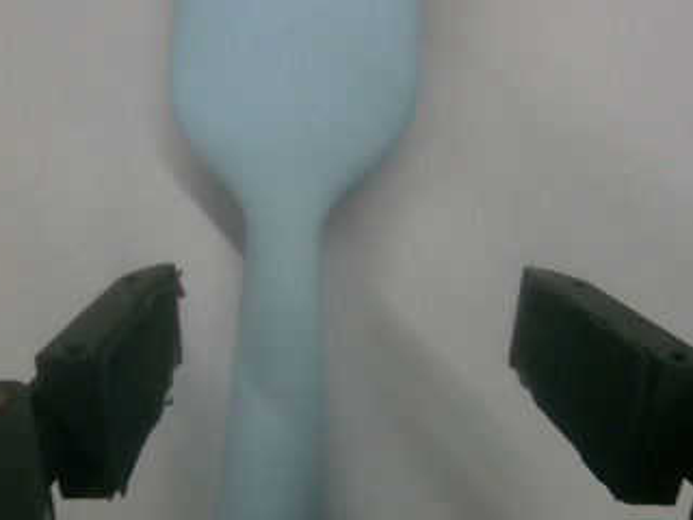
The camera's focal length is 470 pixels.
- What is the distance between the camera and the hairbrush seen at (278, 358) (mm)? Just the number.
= 123
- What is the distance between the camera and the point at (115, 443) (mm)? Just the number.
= 63
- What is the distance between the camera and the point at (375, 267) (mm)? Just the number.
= 159
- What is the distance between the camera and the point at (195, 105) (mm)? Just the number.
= 127
